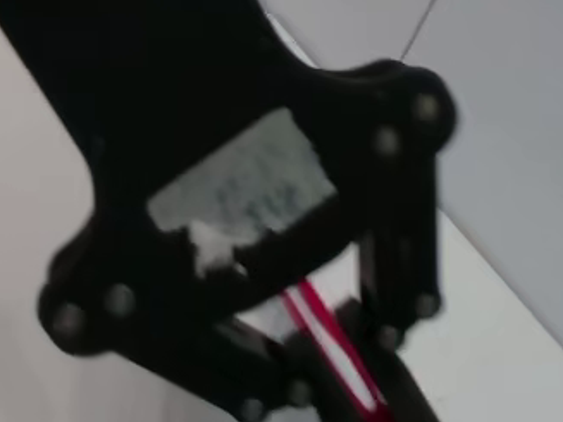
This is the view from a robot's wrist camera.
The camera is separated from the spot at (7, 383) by 38.3 cm.
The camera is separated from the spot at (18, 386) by 38.3 cm.
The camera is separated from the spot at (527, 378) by 52.3 cm.
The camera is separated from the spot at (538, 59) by 55.5 cm.
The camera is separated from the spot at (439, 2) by 60.5 cm.
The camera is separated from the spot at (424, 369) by 49.3 cm.
